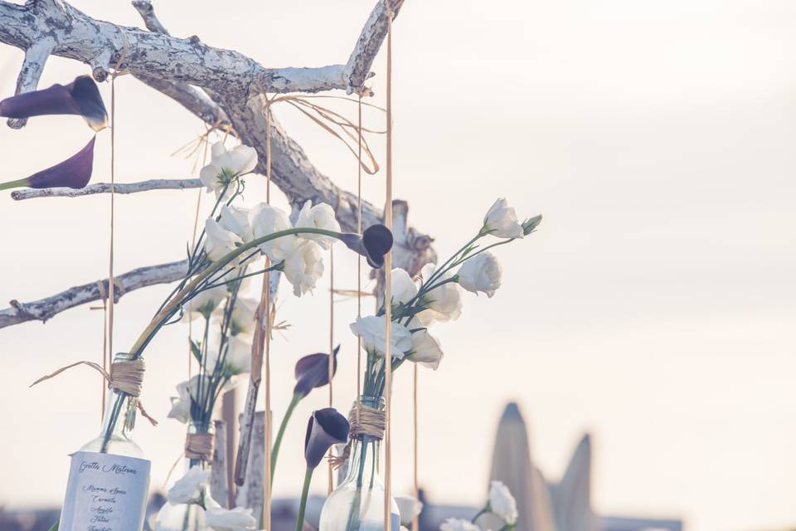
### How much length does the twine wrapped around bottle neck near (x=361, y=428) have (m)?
0.07

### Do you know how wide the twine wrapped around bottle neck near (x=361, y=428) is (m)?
0.04

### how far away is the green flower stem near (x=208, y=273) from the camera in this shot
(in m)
1.64

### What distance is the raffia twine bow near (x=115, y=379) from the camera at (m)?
1.62

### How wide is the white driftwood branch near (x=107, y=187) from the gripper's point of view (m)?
0.01

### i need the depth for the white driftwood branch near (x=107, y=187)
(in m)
1.92

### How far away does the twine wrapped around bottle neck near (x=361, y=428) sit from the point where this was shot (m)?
1.64

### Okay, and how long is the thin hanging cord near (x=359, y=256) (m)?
0.32

